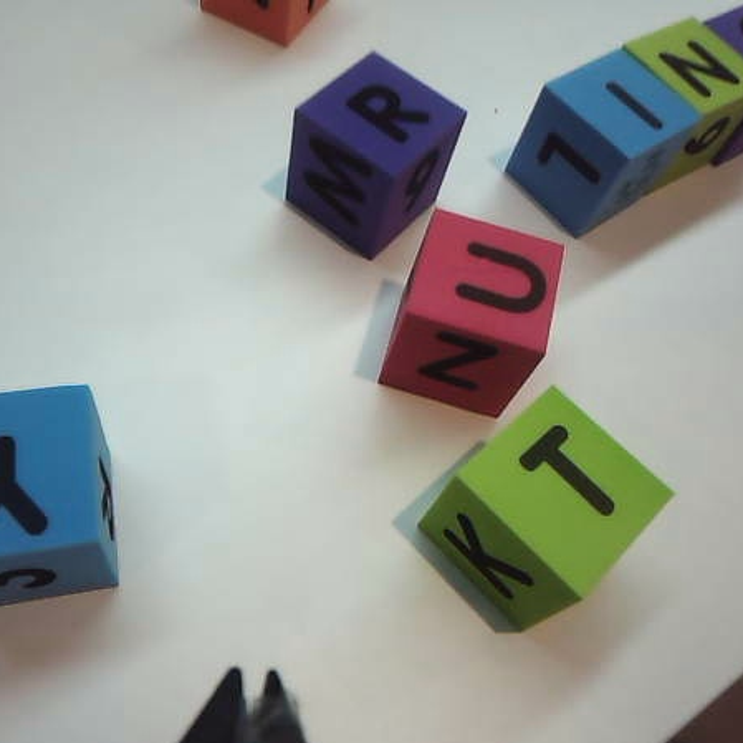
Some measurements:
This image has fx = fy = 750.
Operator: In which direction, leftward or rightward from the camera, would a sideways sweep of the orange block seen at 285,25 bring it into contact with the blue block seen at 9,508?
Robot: leftward
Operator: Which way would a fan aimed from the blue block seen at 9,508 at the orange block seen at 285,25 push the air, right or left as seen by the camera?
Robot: right
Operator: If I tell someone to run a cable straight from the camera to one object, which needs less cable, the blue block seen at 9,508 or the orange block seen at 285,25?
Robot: the blue block
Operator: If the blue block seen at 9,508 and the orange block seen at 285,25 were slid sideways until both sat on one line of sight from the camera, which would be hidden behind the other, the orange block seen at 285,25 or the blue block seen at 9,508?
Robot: the orange block
